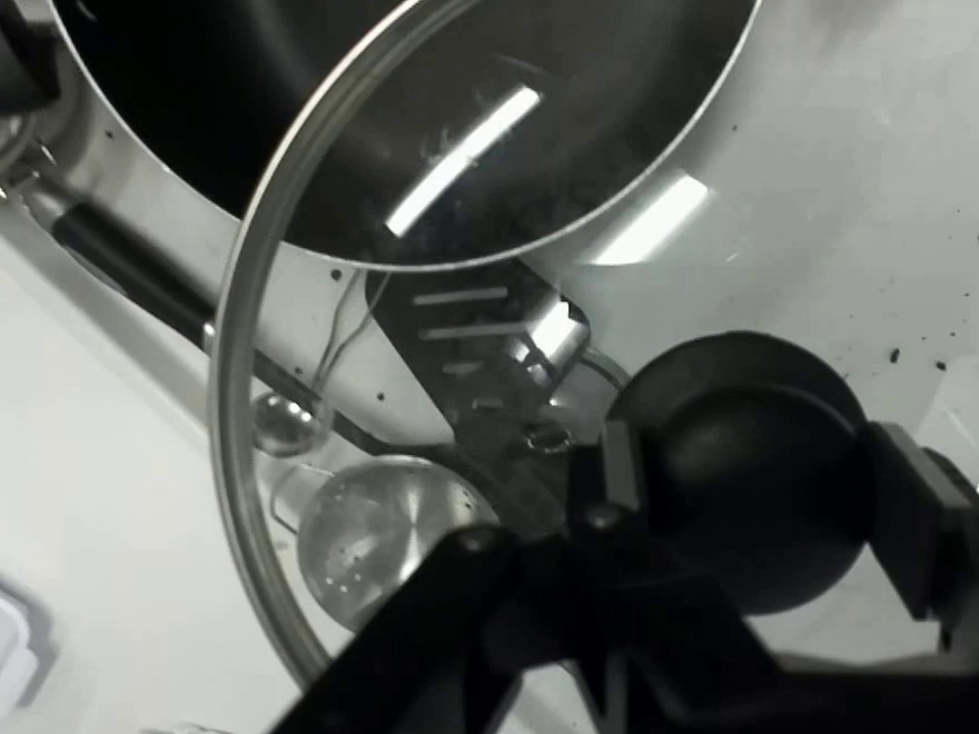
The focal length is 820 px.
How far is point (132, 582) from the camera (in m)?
0.47
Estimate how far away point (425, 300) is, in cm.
39.1
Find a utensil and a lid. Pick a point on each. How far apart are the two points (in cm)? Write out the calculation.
Utensil: at (381, 513), depth ≈ 39.9 cm
Lid: at (920, 201), depth ≈ 37.1 cm
Gap across the image ≈ 29.2 cm
Depth gap = 39.9 - 37.1 = 2.8 cm
Distance = sqrt(gap across the image^2 + depth gap^2) = sqrt(29.2^2 + 2.8^2) = 29.3 cm
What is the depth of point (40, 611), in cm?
48.2
